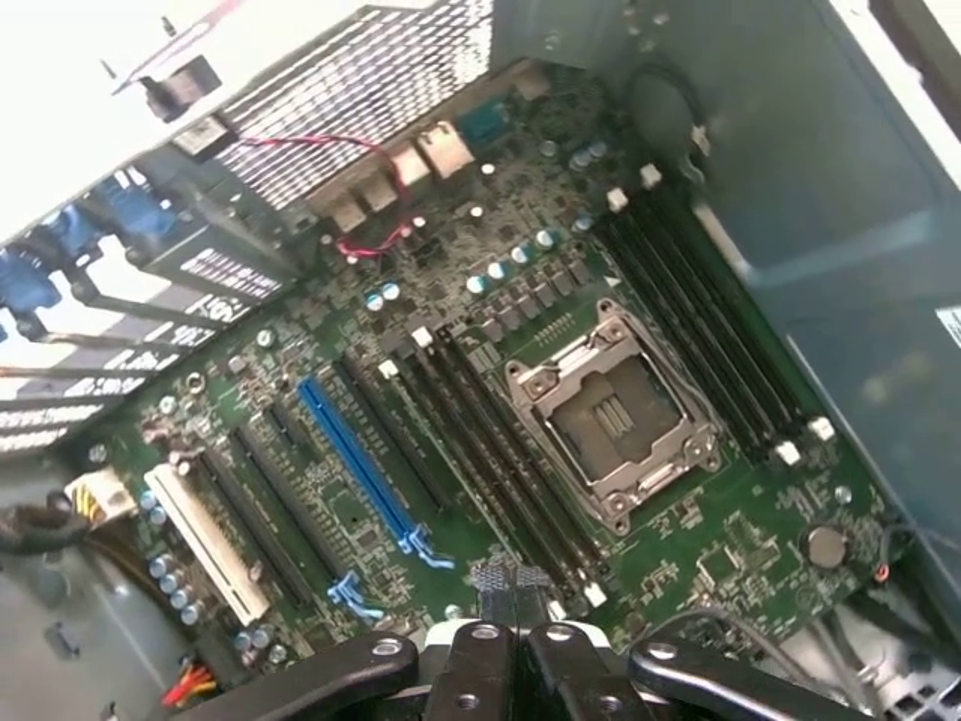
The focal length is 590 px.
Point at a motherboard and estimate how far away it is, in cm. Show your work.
Position in the image: (545, 383)
Edge pixels: (217, 632), (747, 296)
Span in pixels = √((747 - 217)² + (632 - 296)²) = 628 px
Real span ≈ 31.4 cm
Distance = focal length · real span / span in pixels = 590 · 31.4 / 628 = 29.5 cm
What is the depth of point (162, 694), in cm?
25.9
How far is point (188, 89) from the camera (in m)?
0.146
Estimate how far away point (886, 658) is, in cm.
31.7
